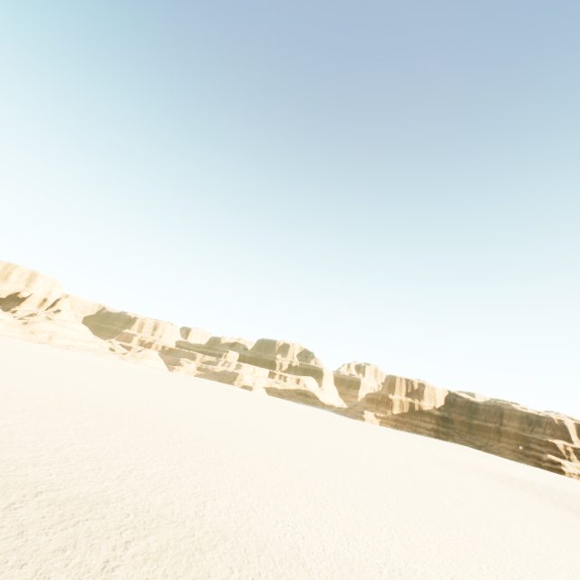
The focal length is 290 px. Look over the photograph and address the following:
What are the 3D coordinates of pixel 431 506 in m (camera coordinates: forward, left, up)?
(17.81, -8.71, -13.28)

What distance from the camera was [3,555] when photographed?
6.31 m

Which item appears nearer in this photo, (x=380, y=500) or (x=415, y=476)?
(x=380, y=500)

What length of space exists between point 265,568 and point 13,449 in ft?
35.7

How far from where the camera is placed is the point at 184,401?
36000 mm

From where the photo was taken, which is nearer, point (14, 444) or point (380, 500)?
point (14, 444)

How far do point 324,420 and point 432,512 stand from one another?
141 feet

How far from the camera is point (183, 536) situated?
8.59m

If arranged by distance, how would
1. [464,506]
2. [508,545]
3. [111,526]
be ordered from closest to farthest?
[111,526] < [508,545] < [464,506]

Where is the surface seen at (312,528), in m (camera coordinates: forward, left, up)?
(11.04, -0.85, -9.09)

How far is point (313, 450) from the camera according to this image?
25.6m

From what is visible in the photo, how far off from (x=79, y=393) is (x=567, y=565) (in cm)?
3381

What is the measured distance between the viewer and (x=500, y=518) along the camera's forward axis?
18781 mm

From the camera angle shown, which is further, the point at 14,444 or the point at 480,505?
the point at 480,505

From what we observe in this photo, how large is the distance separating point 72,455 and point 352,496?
45.7ft

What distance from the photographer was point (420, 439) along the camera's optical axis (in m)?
65.8

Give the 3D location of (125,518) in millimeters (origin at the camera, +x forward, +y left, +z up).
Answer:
(8734, 4954, -6892)

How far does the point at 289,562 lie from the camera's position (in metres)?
8.59

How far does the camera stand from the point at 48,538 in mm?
7133

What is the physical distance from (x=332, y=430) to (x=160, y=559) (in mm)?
40432

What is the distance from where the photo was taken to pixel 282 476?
16438 mm

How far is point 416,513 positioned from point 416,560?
610 centimetres

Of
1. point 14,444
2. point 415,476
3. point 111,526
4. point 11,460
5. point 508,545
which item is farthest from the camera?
point 415,476
